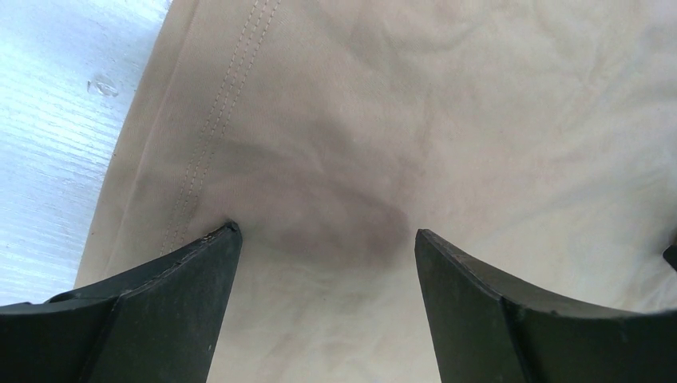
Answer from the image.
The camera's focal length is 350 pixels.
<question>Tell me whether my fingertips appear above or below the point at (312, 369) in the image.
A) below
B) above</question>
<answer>B</answer>
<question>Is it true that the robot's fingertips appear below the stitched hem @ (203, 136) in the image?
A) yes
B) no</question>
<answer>A</answer>
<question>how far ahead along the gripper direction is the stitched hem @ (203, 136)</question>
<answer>2.1 cm</answer>
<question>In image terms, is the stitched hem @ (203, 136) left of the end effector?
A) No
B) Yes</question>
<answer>B</answer>
